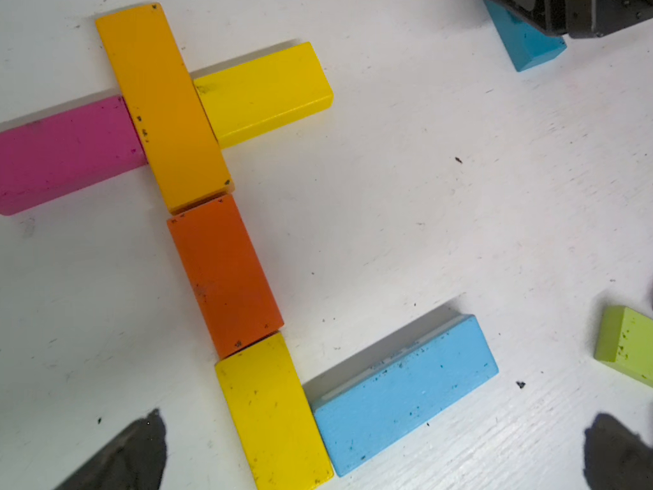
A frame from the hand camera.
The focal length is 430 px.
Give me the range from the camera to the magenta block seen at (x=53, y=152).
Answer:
about 17.9 centimetres
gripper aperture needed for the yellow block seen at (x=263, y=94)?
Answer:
about 3.3 centimetres
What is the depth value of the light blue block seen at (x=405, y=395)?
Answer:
about 19.3 centimetres
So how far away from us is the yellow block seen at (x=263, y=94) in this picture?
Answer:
about 20.6 centimetres
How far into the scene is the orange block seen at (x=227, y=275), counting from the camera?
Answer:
about 18.5 centimetres
